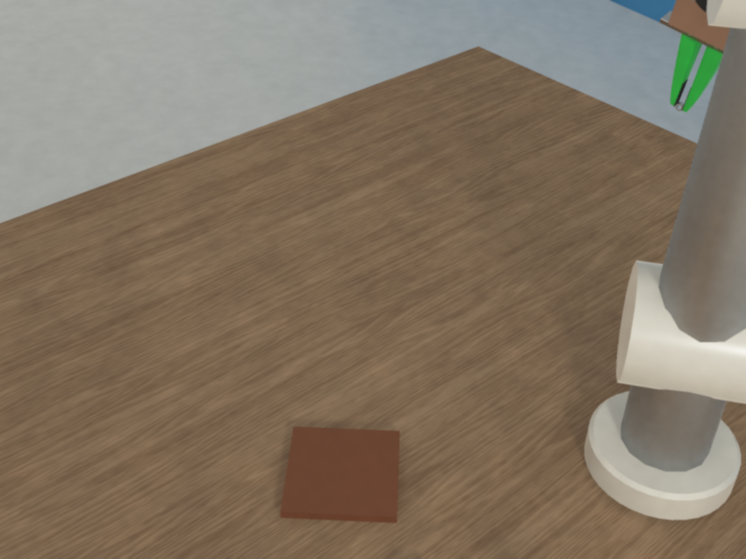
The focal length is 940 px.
**Question:** Can you measure the spot at pixel 729,461 to the tile at pixel 342,475? Answer in m. Digits only.
**Answer:** 0.356

**Question:** Depth estimate for the spot at pixel 715,325, please. Answer in m. Digits only.
**Answer:** 0.737

**Question:** As seen in the photo, which lies farther from the camera: the spot at pixel 408,347 or the tile at pixel 342,475?
**Answer:** spot at pixel 408,347

**Question:** The spot at pixel 729,461 and the spot at pixel 573,211: which one is nearer to the camera?
**Answer:** spot at pixel 729,461

**Question:** How much distance separates the camera from the spot at pixel 597,421? Answer in m. Digits only.
**Answer:** 0.901

**Question:** What's the depth to the spot at pixel 428,231? Answer in m. Digits only.
**Answer:** 1.213

